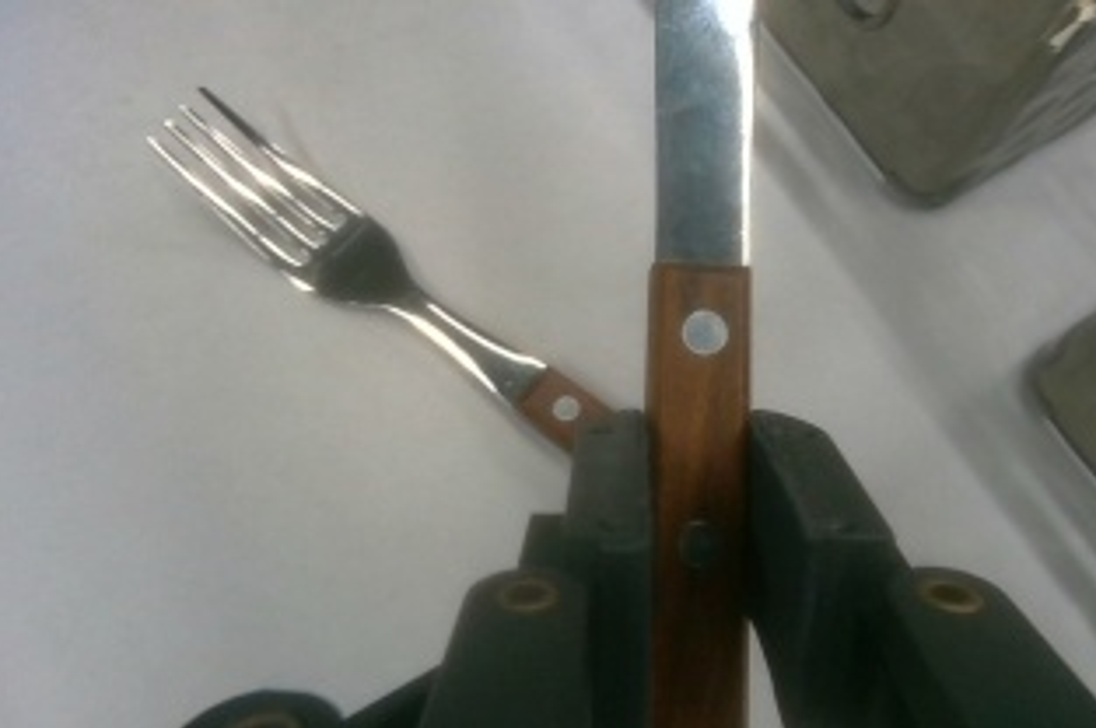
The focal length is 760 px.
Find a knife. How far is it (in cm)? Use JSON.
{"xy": [695, 456], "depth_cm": 8.4}
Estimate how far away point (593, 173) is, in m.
0.197
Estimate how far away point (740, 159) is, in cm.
8.7
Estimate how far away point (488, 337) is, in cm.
18.5
